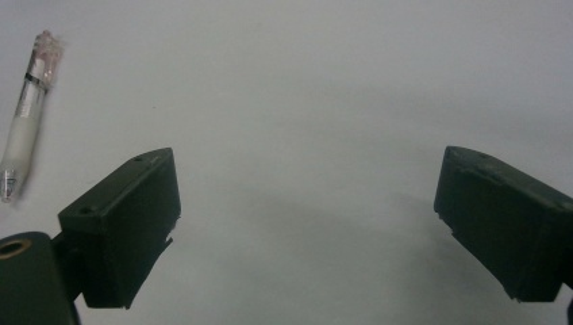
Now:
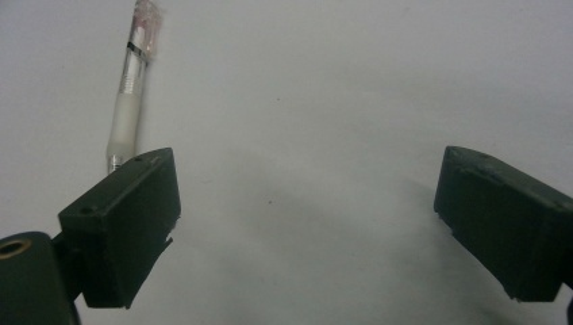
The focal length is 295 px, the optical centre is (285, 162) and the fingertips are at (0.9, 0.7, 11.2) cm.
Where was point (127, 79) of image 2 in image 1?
[24, 105]
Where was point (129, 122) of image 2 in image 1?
[24, 142]
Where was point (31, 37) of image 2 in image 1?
out of view
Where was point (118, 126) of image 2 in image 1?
[13, 145]
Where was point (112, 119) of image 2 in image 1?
[8, 141]
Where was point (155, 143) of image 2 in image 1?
[52, 159]
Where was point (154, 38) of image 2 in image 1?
[54, 68]
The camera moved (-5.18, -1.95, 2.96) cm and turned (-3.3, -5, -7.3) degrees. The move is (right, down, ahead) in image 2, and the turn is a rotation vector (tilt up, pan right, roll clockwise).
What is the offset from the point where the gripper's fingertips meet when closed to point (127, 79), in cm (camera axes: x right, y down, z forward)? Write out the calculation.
Match in image 1: (24, 105)
Lens distortion: small
With the camera's turn undone = (24, 105) rotated by (3.3, 5, 7.3) degrees = (73, 62)
Shift in x = 73 - 127 = -54 px
Pixels from centre = 73 - 285 = -212 px
Depth = (focal length * move right - pixels from centre * move ahead) / shift = (295 * (-5.18) - (-212) * 2.96) / (-54) = (-1528.1 - (-627.52)) / (-54) = -900.58 / (-54) = 16.7 cm
Right of the camera = (x - centre x) * depth / focal length = (127 - 285) * 16.7 / 295 = -8.9 cm
Down from the camera = (y - centre y) * depth / focal length = (79 - 162) * 16.7 / 295 = -4.7 cm
From the fingertips = (right, down, depth) - fingertips = (-8.9, -4.7, 16.7) - (0.9, 0.7, 11.2) = (-9.8, -5.4, 5.5) cm
Between the fingers? no
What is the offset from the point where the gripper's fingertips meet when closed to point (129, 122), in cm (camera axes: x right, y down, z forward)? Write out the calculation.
Match in image 1: (24, 142)
Lens distortion: small
With the camera's turn undone = (24, 142) rotated by (3.3, 5, 7.3) degrees = (70, 97)
Shift in x = 70 - 129 = -59 px
Pixels from centre = 70 - 285 = -215 px
Depth = (focal length * move right - pixels from centre * move ahead) / shift = (295 * (-5.18) - (-215) * 2.96) / (-59) = (-1528.1 - (-636.4)) / (-59) = -891.7 / (-59) = 15.1 cm
Right of the camera ~ -8.1 cm
Down from the camera ~ -2.1 cm
From the fingertips = (right, down, depth) - fingertips = (-8.1, -2.1, 15.1) - (0.9, 0.7, 11.2) = (-9.0, -2.8, 3.9) cm
Between the fingers? no
